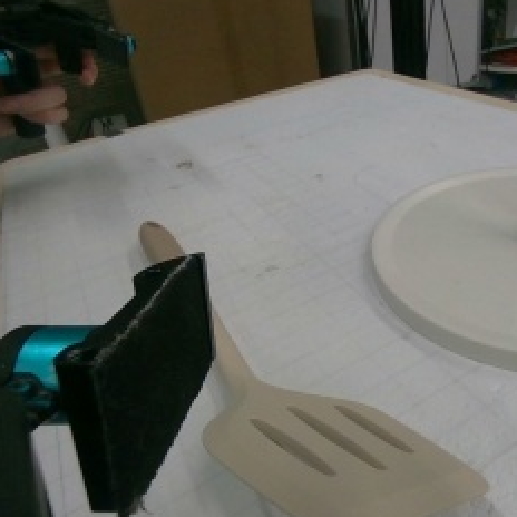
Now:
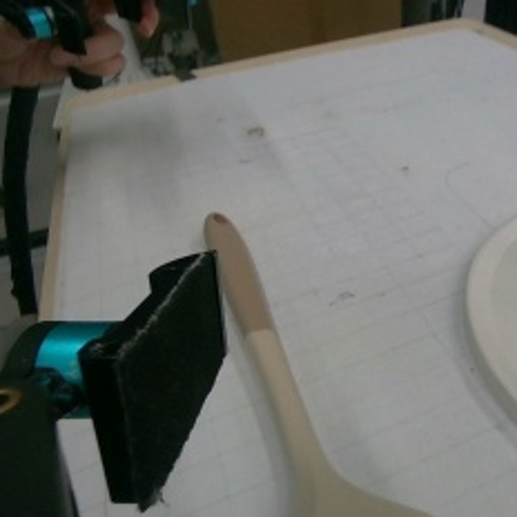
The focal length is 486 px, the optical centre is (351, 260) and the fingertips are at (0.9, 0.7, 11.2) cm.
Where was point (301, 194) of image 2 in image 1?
[228, 204]
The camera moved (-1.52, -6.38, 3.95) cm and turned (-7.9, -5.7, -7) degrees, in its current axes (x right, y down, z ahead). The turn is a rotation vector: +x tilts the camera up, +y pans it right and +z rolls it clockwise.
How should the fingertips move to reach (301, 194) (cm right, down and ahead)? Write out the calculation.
In image 1: (228, 204)
Lens distortion: small
Without the rotation = (228, 204) rotated by (7.9, 5.7, 7) degrees = (287, 125)
Shift in y = 125 - 194 = -69 px
Pixels from centre = 125 - 260 = -135 px
Depth = (focal length * move down - pixels from centre * move ahead) / shift = (486 * (-6.38) - (-135) * 3.95) / (-69) = (-3100.68 - (-533.25)) / (-69) = -2567.43 / (-69) = 37.2 cm
Right of the camera = (x - centre x) * depth / focal length = (301 - 351) * 37.2 / 486 = -3.8 cm
Down from the camera = (y - centre y) * depth / focal length = (194 - 260) * 37.2 / 486 = -5.1 cm
From the fingertips = (right, down, depth) - fingertips = (-3.8, -5.1, 37.2) - (0.9, 0.7, 11.2) = (-4.7, -5.8, 26.0) cm
Would the fingertips close on that exact spot? no
